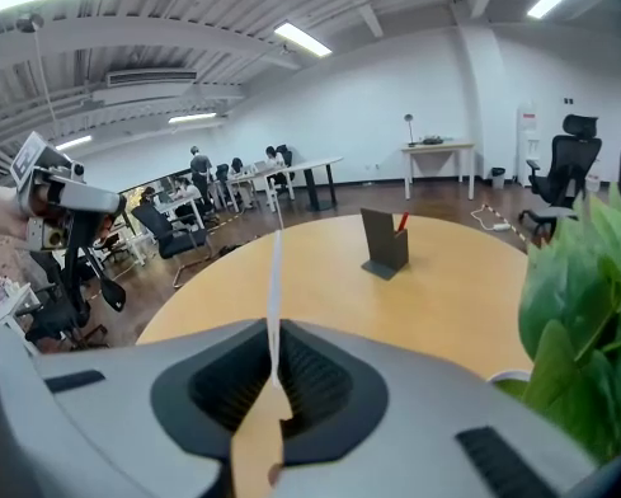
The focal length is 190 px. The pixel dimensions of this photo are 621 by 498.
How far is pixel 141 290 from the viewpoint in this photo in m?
1.885

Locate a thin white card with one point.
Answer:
(274, 280)

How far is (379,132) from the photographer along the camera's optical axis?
10.209ft

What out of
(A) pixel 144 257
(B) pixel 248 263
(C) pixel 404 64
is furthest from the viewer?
(A) pixel 144 257

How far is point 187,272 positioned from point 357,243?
231.0 cm

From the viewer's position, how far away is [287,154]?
13.265 feet

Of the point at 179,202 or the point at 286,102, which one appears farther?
the point at 286,102

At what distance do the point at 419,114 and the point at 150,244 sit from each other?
6017 mm

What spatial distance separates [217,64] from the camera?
217.3cm

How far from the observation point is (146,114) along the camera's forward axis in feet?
9.299

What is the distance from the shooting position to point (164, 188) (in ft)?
13.401

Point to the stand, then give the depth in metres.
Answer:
(385, 242), 0.421 metres

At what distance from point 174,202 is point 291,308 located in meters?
3.495

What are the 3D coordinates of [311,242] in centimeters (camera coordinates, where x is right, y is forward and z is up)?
(0.5, 68.1, 2.4)

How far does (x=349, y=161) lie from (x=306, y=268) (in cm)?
373.1

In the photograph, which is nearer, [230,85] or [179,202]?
[179,202]

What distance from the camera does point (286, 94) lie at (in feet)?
10.902

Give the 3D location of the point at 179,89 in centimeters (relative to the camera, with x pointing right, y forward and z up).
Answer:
(-213.8, 204.7, 267.5)

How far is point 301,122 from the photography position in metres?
3.600
